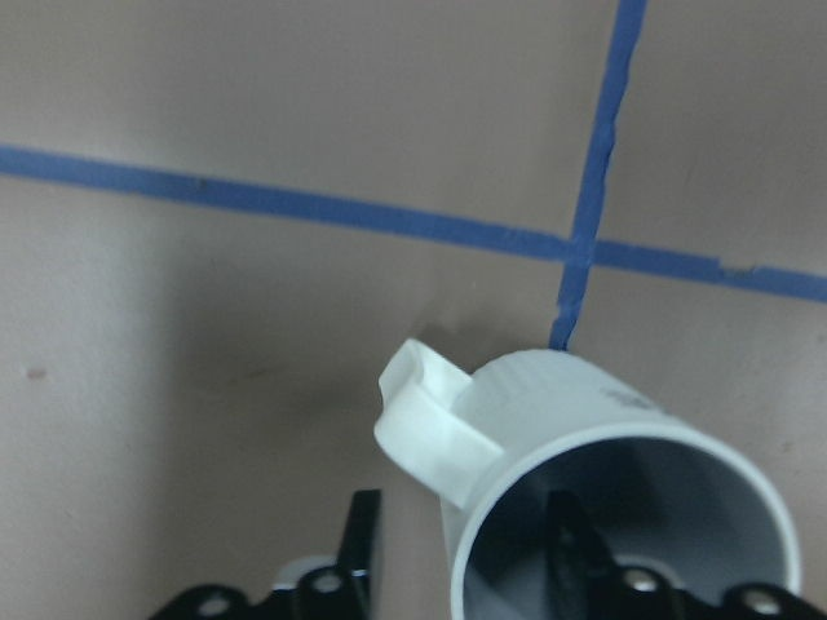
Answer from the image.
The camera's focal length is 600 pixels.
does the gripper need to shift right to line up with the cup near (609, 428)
Yes.
